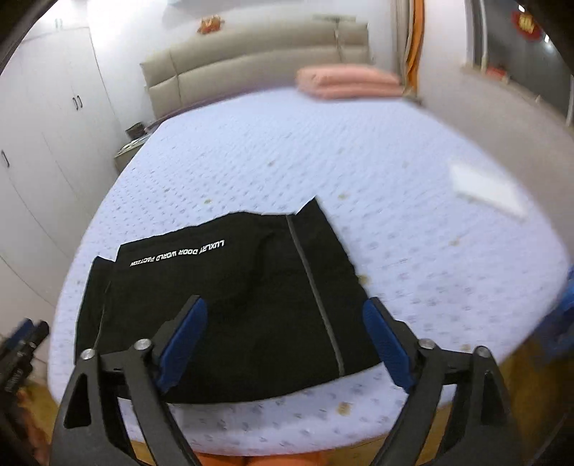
what is distance of point (296, 92) to the camera around 1.377 m
what is distance of point (214, 216) to the camera around 0.529 m
what is distance of point (346, 87) to the camera around 1.162 m
